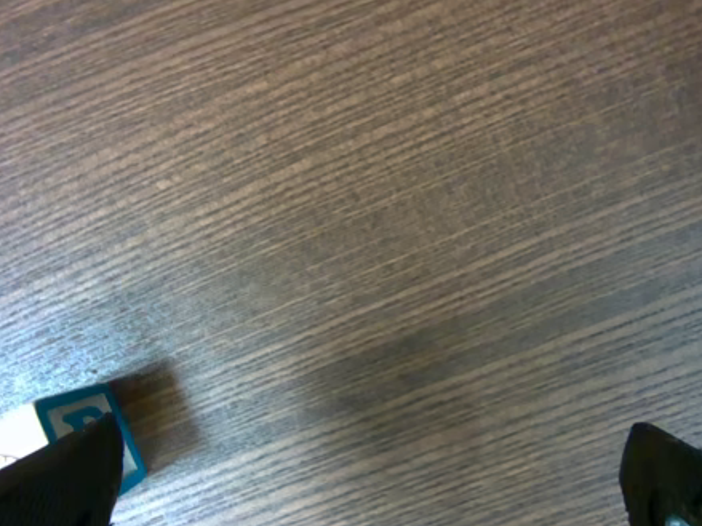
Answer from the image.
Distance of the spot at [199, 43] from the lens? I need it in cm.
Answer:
15.4 cm
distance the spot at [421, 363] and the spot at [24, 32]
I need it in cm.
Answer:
15.7 cm
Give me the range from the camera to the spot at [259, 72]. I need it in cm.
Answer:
15.1 cm
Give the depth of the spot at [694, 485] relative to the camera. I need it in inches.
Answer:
2.8 in
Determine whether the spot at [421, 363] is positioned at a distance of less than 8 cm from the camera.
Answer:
No
